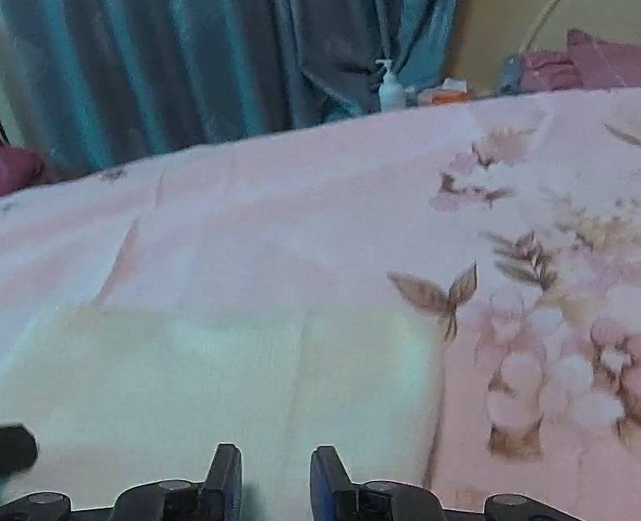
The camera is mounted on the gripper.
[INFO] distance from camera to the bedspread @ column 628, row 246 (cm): 29.8
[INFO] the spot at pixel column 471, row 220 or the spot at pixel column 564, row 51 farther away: spot at pixel column 564, row 51
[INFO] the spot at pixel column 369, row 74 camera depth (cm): 147.7
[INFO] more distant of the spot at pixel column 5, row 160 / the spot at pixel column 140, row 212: spot at pixel column 5, row 160
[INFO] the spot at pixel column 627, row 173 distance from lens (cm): 35.8
